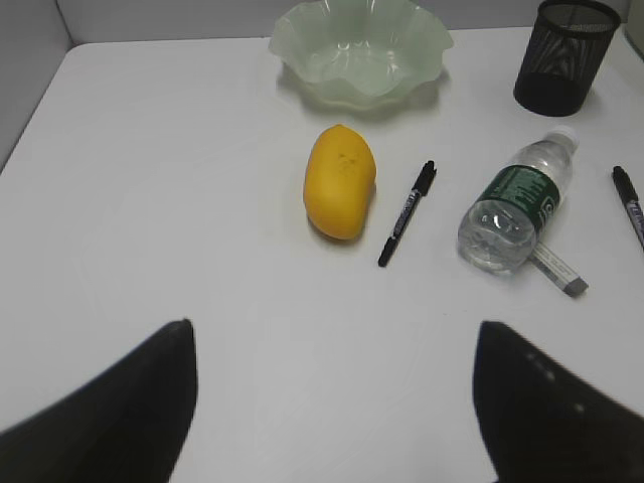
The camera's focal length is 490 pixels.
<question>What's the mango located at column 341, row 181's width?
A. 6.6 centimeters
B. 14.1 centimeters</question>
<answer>A</answer>
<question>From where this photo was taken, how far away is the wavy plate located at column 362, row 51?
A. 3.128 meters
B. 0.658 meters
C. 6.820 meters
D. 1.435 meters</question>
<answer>B</answer>
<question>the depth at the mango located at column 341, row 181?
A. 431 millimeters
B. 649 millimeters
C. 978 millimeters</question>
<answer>A</answer>
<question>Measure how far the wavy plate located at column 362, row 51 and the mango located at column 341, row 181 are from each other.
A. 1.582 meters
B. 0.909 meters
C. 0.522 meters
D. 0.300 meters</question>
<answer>D</answer>
